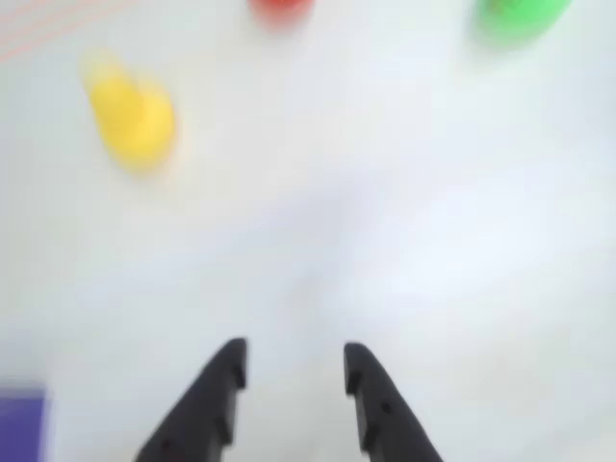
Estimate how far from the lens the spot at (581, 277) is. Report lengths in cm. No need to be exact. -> around 20 cm
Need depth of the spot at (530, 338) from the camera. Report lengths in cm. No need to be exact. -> around 19 cm
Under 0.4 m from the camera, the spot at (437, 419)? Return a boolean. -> true
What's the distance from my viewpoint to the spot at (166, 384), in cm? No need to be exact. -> around 21 cm
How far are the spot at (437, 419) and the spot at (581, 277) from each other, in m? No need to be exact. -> around 0.12 m
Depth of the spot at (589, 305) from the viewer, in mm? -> around 193 mm
